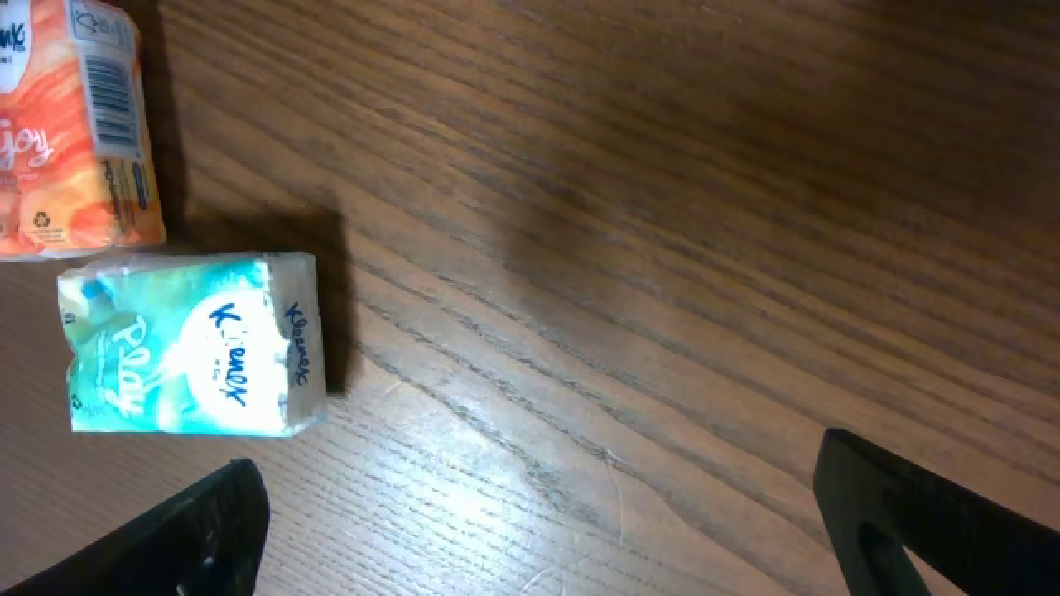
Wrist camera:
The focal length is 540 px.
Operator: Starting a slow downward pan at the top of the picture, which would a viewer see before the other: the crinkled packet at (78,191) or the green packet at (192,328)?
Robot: the crinkled packet
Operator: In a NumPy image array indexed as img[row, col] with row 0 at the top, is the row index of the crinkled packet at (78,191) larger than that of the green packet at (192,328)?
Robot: no
